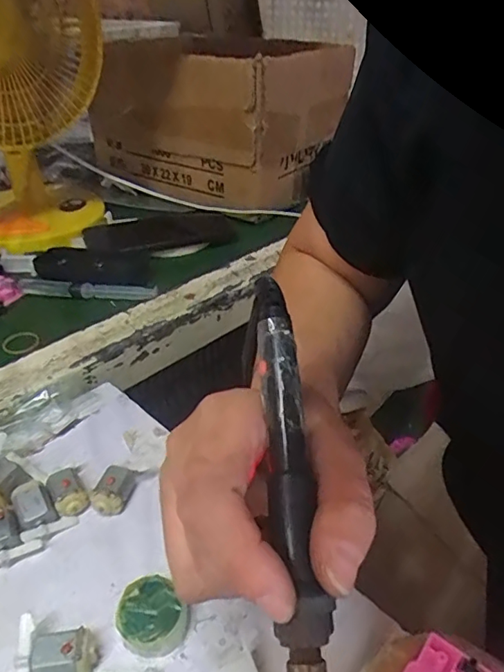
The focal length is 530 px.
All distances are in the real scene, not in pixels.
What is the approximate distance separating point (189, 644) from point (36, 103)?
1.759ft

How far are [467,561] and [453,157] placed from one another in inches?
10.72

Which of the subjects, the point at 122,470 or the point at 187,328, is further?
the point at 187,328

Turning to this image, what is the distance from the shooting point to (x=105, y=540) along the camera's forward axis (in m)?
0.303

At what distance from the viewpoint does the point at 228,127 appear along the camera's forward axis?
0.700 metres

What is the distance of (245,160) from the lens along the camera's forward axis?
73.3cm

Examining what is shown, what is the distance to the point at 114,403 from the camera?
1.301ft

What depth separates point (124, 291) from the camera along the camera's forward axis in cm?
52.1

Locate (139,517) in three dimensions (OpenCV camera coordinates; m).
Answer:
(-0.067, 0.108, 0.316)

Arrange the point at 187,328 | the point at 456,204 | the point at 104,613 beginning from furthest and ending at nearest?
the point at 187,328
the point at 456,204
the point at 104,613

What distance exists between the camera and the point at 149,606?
10.04 inches

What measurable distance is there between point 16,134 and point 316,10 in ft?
2.844

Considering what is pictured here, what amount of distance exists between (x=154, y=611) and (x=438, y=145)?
0.333 meters

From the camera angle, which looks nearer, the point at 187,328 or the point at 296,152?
the point at 187,328

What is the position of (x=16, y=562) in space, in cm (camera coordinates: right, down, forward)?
(-13.0, 12.5, 29.1)

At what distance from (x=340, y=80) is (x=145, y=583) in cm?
67.5

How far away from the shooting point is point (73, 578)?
284 millimetres

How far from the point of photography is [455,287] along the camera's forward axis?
0.375m

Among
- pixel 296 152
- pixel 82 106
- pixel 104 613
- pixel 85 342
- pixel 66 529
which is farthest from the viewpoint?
pixel 296 152

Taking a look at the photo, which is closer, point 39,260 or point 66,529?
point 66,529

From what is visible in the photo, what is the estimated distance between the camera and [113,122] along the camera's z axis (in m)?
0.746

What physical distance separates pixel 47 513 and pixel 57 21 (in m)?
0.538

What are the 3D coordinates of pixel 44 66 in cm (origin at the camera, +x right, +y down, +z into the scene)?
(-22.1, -28.7, 56.1)
